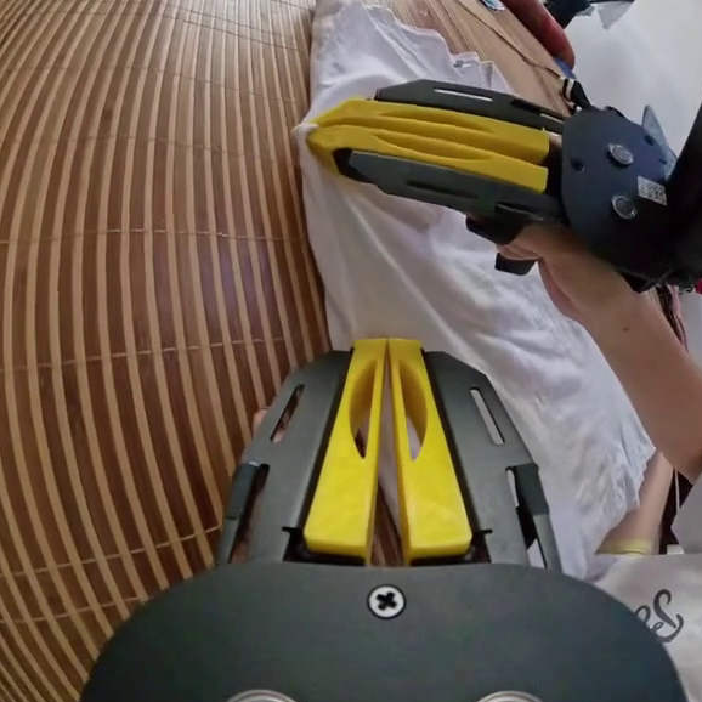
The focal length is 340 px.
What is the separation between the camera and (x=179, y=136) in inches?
12.66

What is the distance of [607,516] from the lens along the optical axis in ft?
2.158

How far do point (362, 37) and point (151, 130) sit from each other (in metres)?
0.539

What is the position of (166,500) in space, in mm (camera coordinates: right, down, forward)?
(-156, 124, 249)

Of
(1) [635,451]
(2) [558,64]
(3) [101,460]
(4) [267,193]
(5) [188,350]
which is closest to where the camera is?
(3) [101,460]

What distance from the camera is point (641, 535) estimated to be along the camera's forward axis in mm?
939

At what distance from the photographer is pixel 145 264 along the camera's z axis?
282mm

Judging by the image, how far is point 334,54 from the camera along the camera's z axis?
47.0 centimetres

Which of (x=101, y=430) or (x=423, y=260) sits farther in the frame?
(x=423, y=260)

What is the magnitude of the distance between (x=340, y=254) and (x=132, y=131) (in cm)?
28.6

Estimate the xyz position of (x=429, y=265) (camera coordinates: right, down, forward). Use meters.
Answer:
(0.113, -0.126, 0.480)

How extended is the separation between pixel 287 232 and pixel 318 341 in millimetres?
136

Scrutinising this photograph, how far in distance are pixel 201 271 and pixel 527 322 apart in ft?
1.885

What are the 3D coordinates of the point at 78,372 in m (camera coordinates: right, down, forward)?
(-0.226, 0.018, 0.233)

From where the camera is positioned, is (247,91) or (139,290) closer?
(139,290)

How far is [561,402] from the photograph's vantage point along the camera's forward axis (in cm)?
62.3

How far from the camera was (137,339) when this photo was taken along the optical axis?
0.875ft

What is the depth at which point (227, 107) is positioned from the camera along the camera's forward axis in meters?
0.368

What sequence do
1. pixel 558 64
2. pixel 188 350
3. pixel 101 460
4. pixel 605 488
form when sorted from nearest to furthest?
pixel 101 460 < pixel 188 350 < pixel 605 488 < pixel 558 64

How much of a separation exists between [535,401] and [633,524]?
1069 millimetres

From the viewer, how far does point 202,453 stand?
27.8cm

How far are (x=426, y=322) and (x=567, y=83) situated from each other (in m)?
2.114
